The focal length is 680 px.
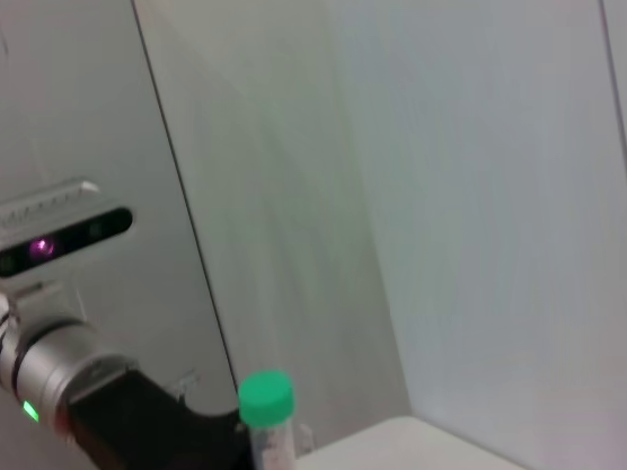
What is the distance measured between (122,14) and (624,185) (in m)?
1.49

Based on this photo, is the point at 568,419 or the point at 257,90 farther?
the point at 257,90

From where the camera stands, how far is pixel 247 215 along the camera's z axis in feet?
4.92

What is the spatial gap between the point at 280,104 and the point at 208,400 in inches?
35.83

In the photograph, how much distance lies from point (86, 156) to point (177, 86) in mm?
279

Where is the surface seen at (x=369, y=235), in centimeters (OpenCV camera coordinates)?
(9.1, 0.0, 111.0)

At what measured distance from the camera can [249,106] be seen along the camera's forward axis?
1.36 m

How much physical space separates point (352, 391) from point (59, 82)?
100.0 cm

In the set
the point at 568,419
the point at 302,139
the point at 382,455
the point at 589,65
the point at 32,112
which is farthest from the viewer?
the point at 32,112

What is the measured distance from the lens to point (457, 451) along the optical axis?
2.385 feet

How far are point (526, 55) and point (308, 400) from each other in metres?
1.10

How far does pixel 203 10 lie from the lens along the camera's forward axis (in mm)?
1418

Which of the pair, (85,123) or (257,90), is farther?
(85,123)

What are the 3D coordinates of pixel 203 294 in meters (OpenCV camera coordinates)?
(-0.287, 0.156, 1.791)

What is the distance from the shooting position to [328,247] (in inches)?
48.77

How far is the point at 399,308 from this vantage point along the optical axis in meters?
0.80

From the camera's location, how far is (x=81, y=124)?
5.431 feet

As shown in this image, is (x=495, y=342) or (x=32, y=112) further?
(x=32, y=112)

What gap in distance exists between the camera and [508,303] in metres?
0.62

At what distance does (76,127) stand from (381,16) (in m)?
1.15

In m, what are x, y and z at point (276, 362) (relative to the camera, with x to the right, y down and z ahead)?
(-0.084, 0.294, 1.577)

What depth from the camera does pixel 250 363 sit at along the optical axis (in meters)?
1.71

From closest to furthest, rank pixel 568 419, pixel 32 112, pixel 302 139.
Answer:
pixel 568 419 → pixel 302 139 → pixel 32 112
